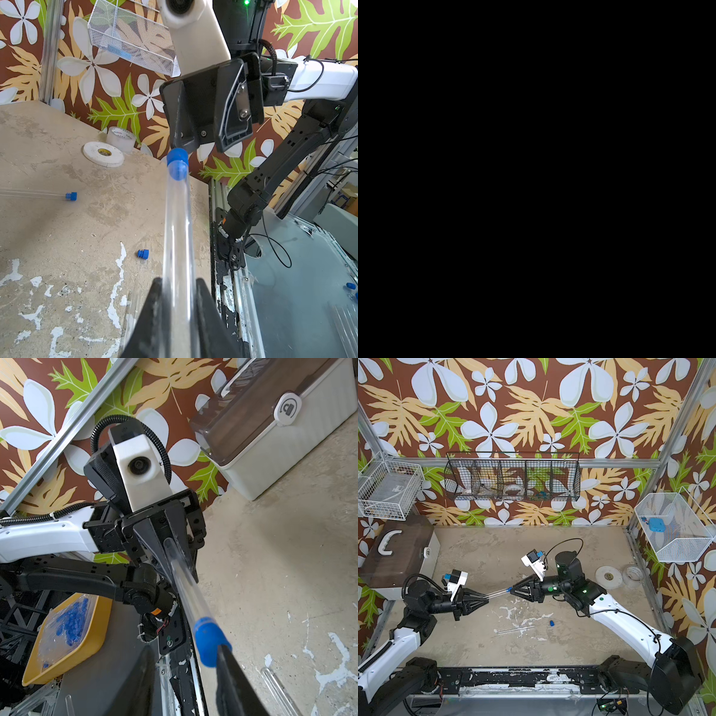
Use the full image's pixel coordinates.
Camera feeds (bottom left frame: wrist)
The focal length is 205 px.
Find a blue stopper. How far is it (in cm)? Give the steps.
Pixel: (208, 642)
Opposite edges: (197, 649), (223, 633)
Span in the image = sqrt((223 - 197)**2 + (649 - 633)**2) = 31 px
Physical span ~ 1.5 cm
Distance from the camera = focal length * physical span / span in the image = 205 * 1.5 / 31 = 9.9 cm
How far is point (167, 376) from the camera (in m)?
0.510
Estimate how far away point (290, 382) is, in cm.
40.3
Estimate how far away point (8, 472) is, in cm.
55.6
